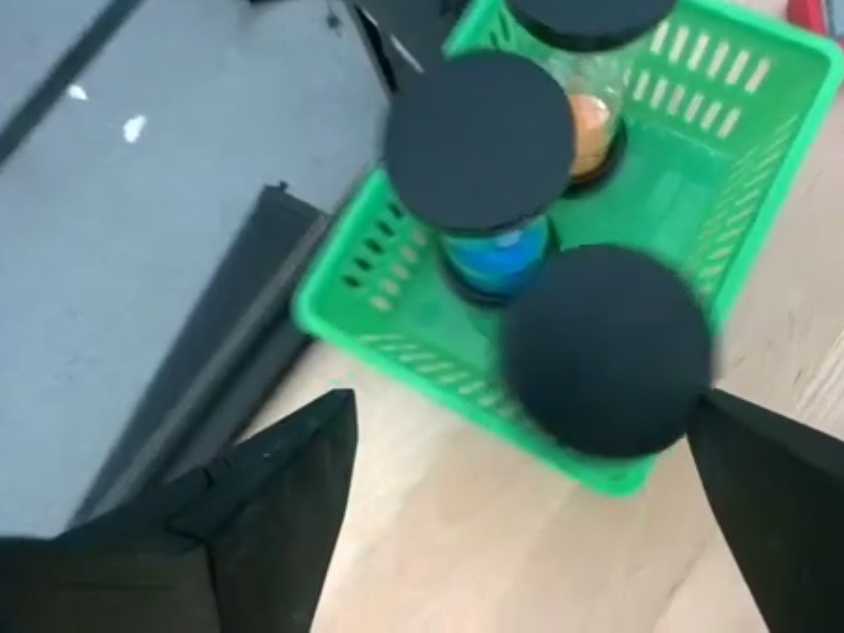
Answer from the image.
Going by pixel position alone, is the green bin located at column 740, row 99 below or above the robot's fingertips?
The green bin located at column 740, row 99 appears above the robot's fingertips in the camera image.
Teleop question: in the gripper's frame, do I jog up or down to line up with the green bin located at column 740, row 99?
Shift up.
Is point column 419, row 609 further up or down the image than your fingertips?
Point column 419, row 609 is further down in the image.
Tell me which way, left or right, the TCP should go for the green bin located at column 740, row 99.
That's right.
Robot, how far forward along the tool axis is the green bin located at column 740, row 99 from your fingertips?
I'd say 5 inches.
